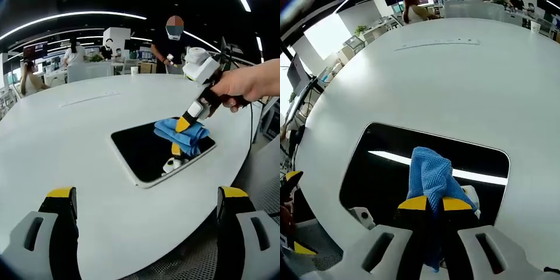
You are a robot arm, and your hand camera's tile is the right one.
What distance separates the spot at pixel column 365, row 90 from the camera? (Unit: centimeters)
28.5 cm

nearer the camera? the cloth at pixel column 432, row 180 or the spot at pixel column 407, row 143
the cloth at pixel column 432, row 180

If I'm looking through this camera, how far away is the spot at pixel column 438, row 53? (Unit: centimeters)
27.0 cm

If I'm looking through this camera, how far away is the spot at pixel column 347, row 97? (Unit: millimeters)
312 mm

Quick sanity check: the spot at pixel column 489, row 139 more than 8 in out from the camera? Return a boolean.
false

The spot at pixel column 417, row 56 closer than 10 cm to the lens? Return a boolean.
false

